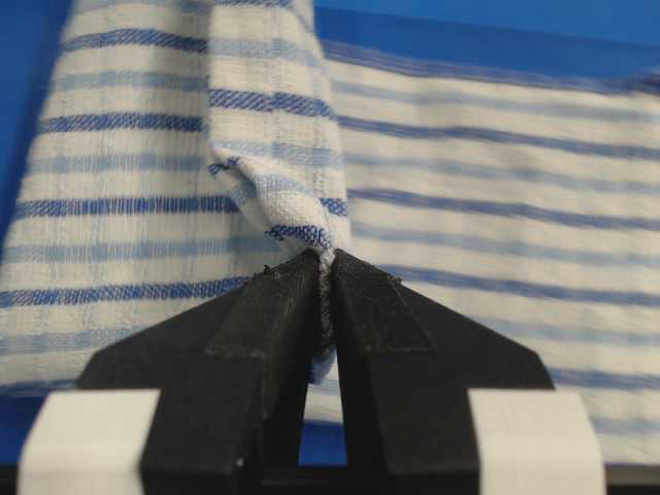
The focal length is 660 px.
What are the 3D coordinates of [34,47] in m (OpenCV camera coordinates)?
(-0.101, -0.069, 0.232)

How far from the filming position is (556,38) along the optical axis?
24.2 centimetres

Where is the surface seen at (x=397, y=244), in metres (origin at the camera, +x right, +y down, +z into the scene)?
(0.025, 0.000, 0.209)

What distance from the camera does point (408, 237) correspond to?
0.210 metres

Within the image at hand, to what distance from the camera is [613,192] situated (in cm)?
21.7

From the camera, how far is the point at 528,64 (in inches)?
9.34

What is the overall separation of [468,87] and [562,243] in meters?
0.064

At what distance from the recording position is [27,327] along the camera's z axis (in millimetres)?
175

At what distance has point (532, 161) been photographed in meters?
0.221

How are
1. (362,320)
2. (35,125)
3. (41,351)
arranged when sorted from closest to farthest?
(362,320) < (41,351) < (35,125)

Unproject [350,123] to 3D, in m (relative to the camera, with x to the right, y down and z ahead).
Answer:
(0.011, -0.041, 0.224)

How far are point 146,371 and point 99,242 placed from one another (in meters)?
0.115

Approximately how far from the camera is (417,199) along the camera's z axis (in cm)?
21.5

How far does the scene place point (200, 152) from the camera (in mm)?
193

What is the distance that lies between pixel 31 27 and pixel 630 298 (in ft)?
0.738

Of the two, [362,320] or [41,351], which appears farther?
[41,351]

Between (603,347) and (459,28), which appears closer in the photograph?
(603,347)

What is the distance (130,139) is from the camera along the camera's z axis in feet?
0.636

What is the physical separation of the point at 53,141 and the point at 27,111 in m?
0.038

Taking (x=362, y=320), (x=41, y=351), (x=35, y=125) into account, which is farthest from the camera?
(x=35, y=125)

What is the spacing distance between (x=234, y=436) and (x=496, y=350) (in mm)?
36

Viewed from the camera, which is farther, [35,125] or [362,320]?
[35,125]
